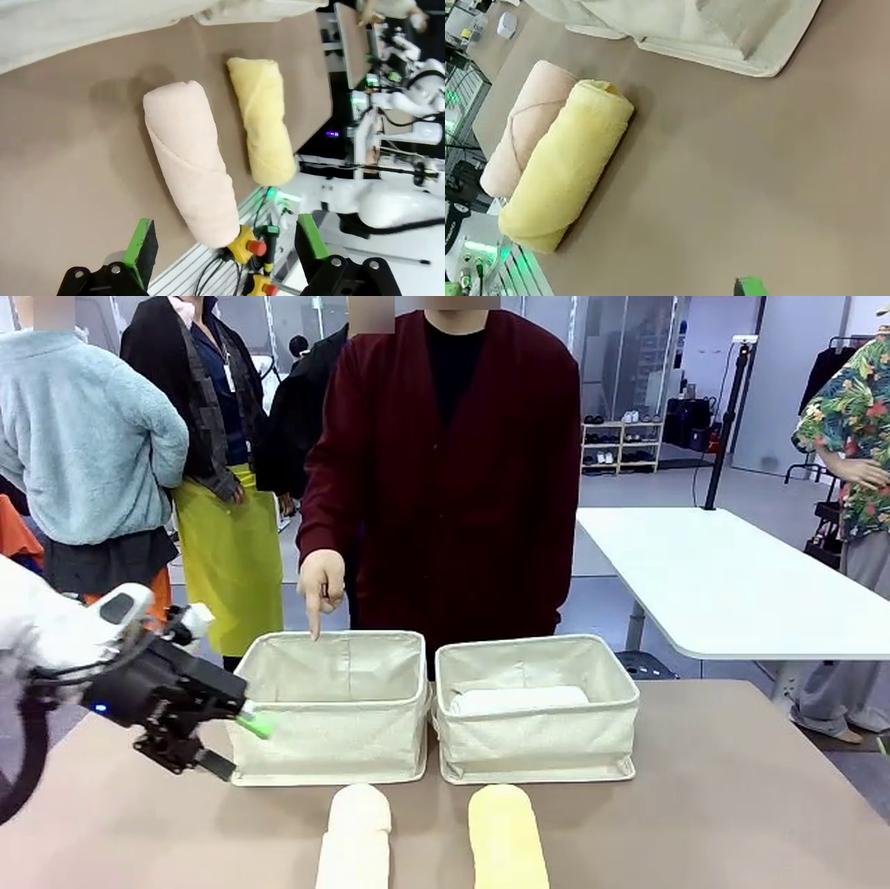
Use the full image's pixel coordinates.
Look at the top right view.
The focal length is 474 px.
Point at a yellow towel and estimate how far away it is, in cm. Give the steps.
Pixel: (563, 170)
Opposite edges: (522, 246), (611, 83)
Span in pixels = √((611 - 522)² + (246 - 83)²) = 186 px
True span ≈ 22.7 cm
Distance = focal length × true span / span in pixels = 474 × 22.7 / 186 = 57.8 cm
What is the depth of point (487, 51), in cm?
222.3
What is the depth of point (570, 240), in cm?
57.2
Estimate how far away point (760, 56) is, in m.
0.395
